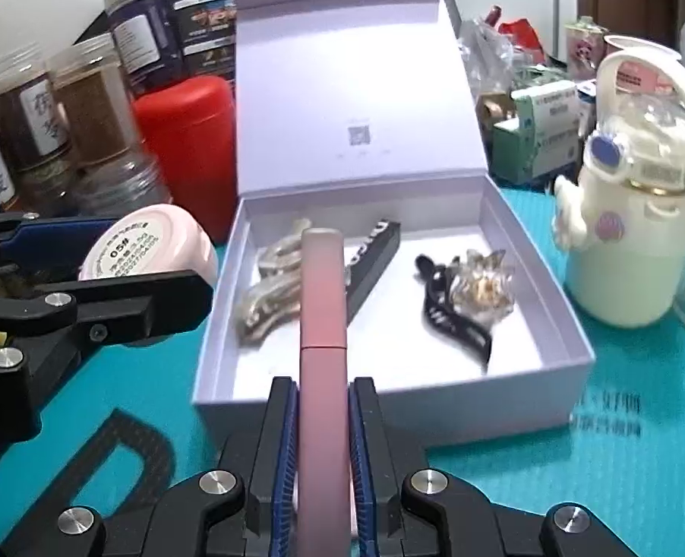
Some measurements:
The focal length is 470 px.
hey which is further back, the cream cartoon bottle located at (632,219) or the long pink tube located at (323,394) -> The cream cartoon bottle.
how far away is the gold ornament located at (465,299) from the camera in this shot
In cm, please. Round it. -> Around 32cm.
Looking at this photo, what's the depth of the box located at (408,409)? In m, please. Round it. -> Around 0.24m.
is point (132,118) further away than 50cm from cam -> No.
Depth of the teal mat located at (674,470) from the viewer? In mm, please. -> Around 216mm.
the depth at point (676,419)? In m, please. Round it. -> Around 0.24m.
